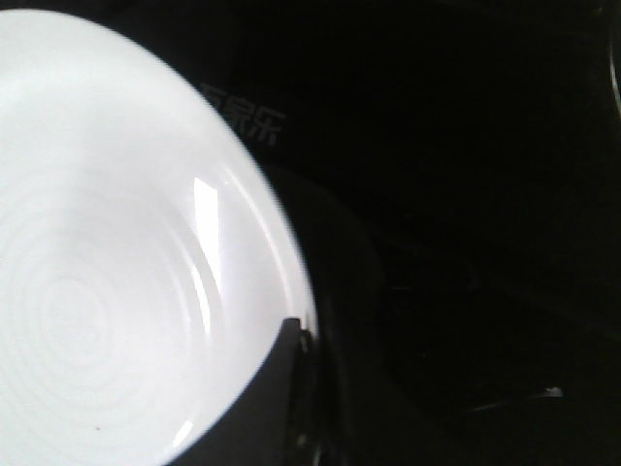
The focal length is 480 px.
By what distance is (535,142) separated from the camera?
0.18m

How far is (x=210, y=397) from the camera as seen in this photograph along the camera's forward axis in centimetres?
13.7

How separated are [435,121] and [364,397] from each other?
0.14 metres

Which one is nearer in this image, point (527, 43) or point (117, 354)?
point (117, 354)

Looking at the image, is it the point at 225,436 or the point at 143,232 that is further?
the point at 143,232

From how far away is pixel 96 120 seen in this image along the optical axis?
5.49 inches

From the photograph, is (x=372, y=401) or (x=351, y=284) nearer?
(x=372, y=401)

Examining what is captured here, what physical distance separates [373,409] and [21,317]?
12.1cm

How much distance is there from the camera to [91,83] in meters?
0.14

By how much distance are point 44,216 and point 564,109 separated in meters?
0.18

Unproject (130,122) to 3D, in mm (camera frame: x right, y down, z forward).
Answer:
(-51, -28, 138)

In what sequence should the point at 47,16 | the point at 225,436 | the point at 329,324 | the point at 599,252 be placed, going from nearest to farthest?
the point at 225,436 < the point at 329,324 < the point at 47,16 < the point at 599,252

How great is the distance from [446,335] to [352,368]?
0.11 meters

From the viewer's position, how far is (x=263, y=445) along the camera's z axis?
0.214 feet

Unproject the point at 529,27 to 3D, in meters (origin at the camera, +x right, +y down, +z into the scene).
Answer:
(0.086, -0.075, 0.187)

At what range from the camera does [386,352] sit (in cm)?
18.4

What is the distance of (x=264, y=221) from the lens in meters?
0.13

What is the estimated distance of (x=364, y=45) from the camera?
7.70 inches

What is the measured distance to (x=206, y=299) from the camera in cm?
13.8

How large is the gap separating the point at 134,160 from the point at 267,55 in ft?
0.30

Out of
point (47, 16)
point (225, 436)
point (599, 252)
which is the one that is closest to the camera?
point (225, 436)

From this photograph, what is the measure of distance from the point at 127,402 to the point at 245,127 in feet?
0.38

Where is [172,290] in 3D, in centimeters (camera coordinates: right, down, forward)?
(-3.9, 2.0, 13.8)
